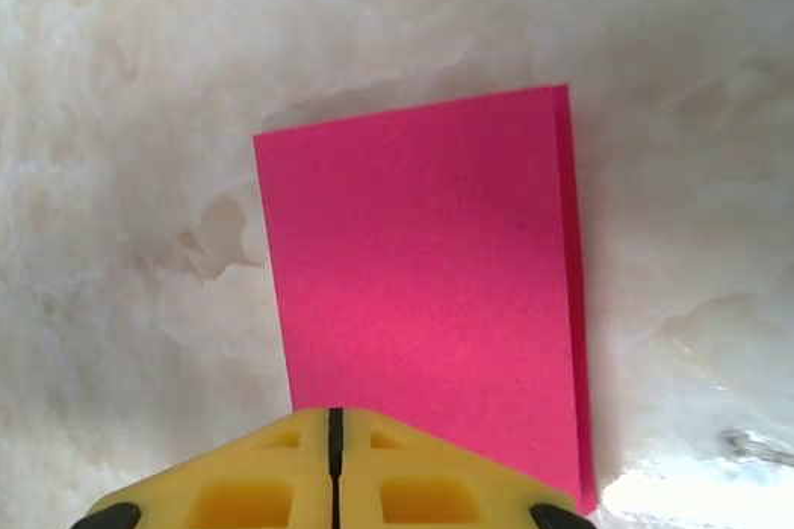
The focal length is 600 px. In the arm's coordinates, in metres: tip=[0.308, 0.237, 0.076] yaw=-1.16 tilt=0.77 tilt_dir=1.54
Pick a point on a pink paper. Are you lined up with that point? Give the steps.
Pink paper: pixel (422, 224)
Going straight down, the gripper lands at: (496, 342)
Error right in the picture ≈ -0.019 m
Error up in the picture ≈ 0.026 m
Picture right, in the arm's axes = (cos(yaw), sin(yaw)) = (cos(-1.16), sin(-1.16)) = (0.399, -0.917)
Picture up, in the arm's axes = (-sin(yaw), cos(yaw)) = (0.917, 0.399)
Move = error right × picture right + error up × picture up = -0.019 × (0.399, -0.917) + 0.026 × (0.917, 0.399) = (0.016, 0.028) m
Goal = tip + move = (0.308, 0.237) + (0.016, 0.028) = (0.324, 0.265) m
Distance to move = √(0.016² + 0.028²) = 0.032 m
Lined up (within 0.02 m)? 0.032 ≥ 0.02, so no
